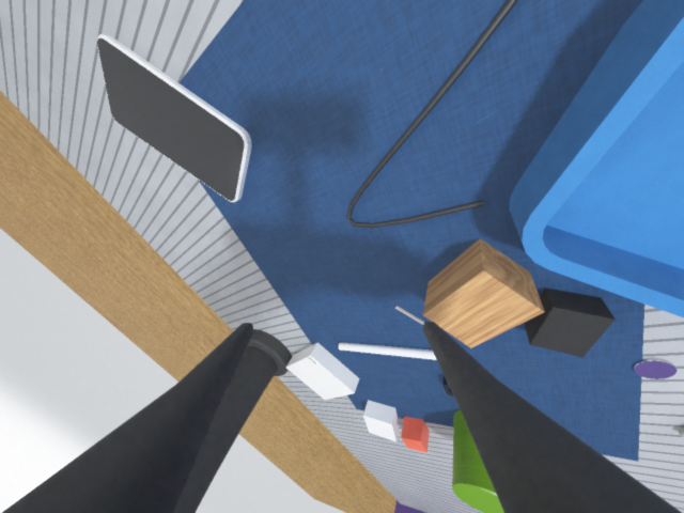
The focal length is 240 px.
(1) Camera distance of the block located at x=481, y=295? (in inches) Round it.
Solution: approximately 6 in
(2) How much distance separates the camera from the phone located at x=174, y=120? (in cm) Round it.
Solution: approximately 21 cm
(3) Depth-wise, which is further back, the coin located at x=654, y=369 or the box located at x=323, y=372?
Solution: the box
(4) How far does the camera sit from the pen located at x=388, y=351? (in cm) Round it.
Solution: approximately 27 cm
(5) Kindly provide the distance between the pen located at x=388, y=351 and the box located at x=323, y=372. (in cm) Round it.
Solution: approximately 11 cm
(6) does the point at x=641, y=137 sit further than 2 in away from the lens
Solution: yep
